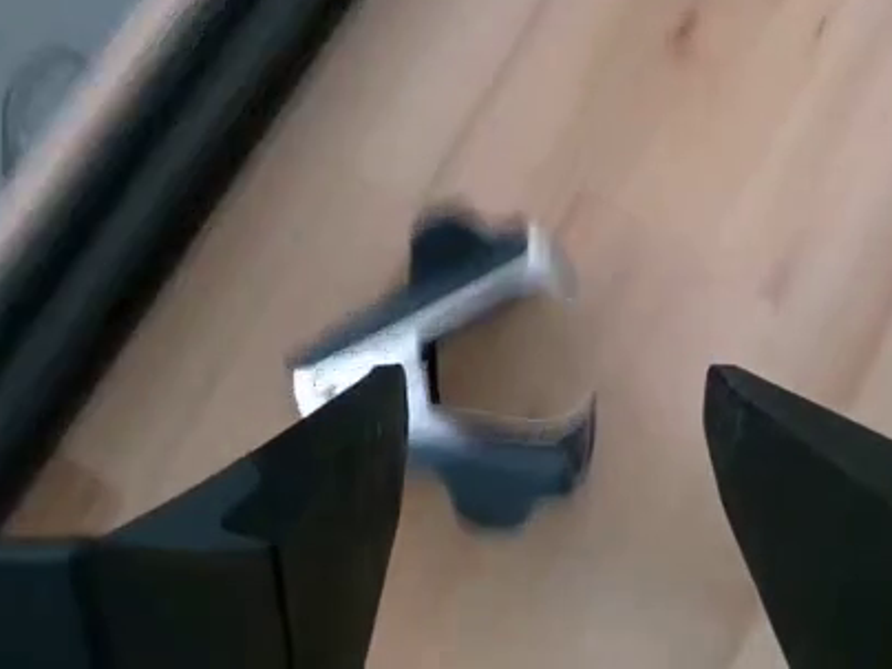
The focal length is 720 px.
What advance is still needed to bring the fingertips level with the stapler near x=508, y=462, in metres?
0.010 m
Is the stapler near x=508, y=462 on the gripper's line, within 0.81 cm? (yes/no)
No
